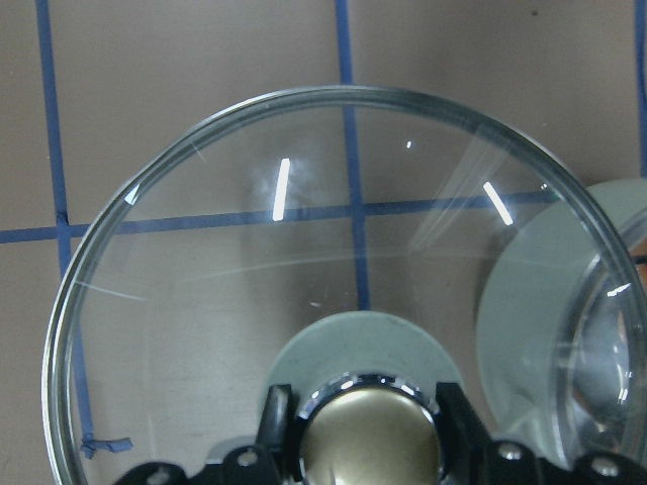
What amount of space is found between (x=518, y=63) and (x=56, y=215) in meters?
0.393

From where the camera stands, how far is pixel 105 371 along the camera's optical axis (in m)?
0.383

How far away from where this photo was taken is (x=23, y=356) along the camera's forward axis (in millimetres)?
380

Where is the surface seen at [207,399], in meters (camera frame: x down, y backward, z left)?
(0.131, -0.386, 0.099)

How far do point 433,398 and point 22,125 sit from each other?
1.257 feet

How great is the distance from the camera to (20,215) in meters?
0.374

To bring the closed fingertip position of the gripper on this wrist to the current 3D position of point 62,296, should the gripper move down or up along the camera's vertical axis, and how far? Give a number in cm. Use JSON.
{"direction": "up", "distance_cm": 3.6}

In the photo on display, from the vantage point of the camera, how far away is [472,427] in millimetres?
126

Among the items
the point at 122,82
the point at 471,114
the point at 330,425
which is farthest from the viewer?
the point at 122,82

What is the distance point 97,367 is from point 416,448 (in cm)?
33.2

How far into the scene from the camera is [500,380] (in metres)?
0.337

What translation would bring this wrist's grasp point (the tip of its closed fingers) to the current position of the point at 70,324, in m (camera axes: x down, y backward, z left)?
(-0.024, -0.032, 0.118)

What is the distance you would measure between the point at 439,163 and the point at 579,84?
0.432ft

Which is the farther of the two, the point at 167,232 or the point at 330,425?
the point at 167,232

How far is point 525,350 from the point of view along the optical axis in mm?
334

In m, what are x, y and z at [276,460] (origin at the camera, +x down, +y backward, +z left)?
(0.056, -0.120, 0.013)

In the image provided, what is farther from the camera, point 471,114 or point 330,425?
point 471,114

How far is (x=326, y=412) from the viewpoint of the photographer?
135 mm

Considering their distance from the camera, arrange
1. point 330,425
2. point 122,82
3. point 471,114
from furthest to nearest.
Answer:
point 122,82 → point 471,114 → point 330,425

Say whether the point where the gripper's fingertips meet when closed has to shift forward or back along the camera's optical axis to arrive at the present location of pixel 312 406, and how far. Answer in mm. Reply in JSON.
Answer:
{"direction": "back", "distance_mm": 23}

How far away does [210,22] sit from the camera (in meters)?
0.371

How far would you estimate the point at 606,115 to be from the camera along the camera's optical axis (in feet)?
1.252

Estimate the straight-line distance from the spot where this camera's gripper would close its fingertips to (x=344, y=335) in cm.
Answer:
2.6

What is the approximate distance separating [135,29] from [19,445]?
1.154 feet

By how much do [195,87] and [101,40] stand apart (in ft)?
0.269

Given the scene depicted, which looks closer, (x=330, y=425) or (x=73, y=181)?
(x=330, y=425)

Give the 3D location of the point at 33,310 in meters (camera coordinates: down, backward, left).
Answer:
(0.056, -0.379, 0.239)
